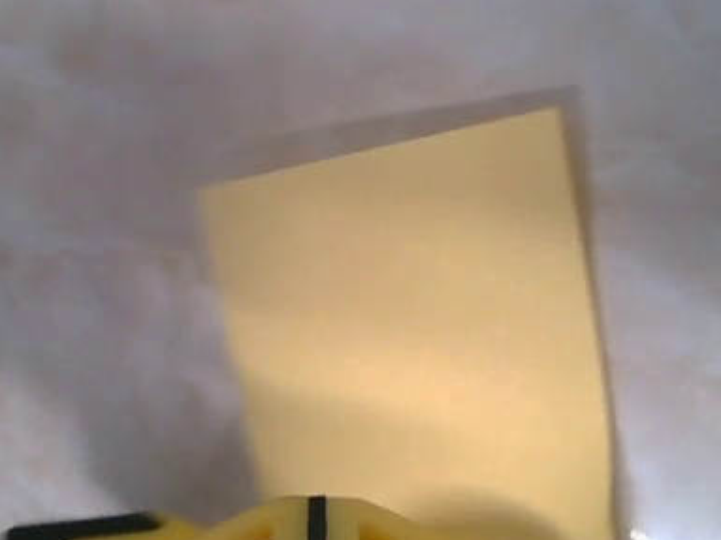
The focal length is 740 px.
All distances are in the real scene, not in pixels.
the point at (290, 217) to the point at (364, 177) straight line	1 inch
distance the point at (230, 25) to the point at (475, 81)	3 inches
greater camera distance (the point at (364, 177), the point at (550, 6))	The point at (364, 177)
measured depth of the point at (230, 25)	7 inches
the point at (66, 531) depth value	7 inches
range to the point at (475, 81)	6 inches
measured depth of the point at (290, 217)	7 inches
